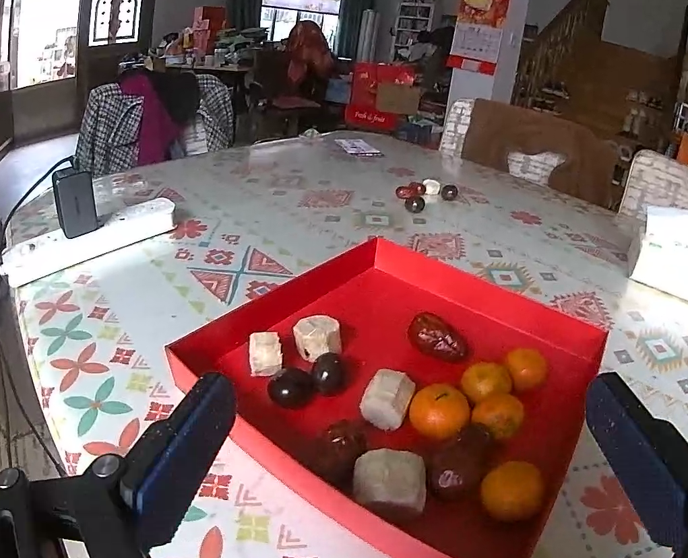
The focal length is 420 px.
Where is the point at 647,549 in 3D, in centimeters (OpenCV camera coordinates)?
(16.3, 16.2, 15.1)

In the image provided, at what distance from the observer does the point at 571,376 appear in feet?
0.926

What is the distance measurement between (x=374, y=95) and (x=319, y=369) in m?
2.766

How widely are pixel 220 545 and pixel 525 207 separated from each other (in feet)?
2.050

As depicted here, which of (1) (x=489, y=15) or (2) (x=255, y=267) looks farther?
(1) (x=489, y=15)

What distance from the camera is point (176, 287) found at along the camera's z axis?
36.1cm

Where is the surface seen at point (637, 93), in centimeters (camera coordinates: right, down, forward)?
(265.7, -171.3, 283.2)

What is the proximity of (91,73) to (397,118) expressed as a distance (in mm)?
3865

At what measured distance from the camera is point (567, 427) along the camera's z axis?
23.9cm

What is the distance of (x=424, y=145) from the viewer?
257.2 centimetres

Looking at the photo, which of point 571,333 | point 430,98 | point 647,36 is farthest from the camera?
point 647,36

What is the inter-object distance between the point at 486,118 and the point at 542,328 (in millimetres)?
826

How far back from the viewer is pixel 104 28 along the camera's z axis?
3.676 m

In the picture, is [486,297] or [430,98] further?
[430,98]

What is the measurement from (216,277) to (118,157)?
77.4 cm

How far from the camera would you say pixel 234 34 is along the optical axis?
3.468 metres

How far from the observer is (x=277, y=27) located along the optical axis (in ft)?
17.348

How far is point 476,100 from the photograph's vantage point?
3.247ft

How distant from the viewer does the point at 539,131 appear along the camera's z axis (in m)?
0.894

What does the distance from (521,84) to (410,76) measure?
3.667ft

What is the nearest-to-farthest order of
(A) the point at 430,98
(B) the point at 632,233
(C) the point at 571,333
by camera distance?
1. (C) the point at 571,333
2. (B) the point at 632,233
3. (A) the point at 430,98

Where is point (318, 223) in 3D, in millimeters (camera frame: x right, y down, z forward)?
(-32, -66, 501)

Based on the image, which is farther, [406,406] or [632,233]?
[632,233]
